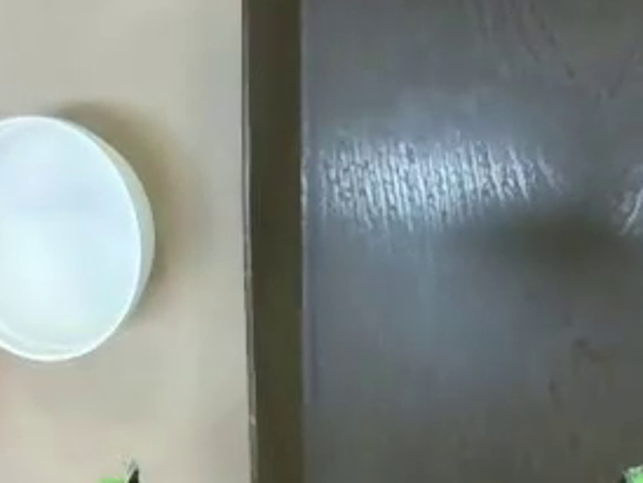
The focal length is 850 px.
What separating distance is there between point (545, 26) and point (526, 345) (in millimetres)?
139

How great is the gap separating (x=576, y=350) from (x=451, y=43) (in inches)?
5.68

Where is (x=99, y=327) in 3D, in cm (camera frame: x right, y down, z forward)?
(-11.3, 4.3, 42.4)

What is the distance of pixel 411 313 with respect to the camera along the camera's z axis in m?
0.378

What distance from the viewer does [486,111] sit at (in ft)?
1.161

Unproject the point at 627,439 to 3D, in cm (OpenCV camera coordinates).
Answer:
(13.7, 8.9, 35.9)

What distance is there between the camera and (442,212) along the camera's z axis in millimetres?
366

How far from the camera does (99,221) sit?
1.370 feet

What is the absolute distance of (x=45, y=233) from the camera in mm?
428

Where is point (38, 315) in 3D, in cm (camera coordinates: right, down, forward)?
(-14.7, 3.8, 42.6)

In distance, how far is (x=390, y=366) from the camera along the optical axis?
385 mm

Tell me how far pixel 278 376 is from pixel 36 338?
12.5 centimetres

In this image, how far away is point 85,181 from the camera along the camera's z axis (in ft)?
1.366

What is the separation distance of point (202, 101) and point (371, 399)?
16.0cm

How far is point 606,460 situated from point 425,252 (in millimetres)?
127

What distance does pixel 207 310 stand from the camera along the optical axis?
0.410 metres

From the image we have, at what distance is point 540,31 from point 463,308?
4.91 inches

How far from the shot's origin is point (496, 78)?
0.351m
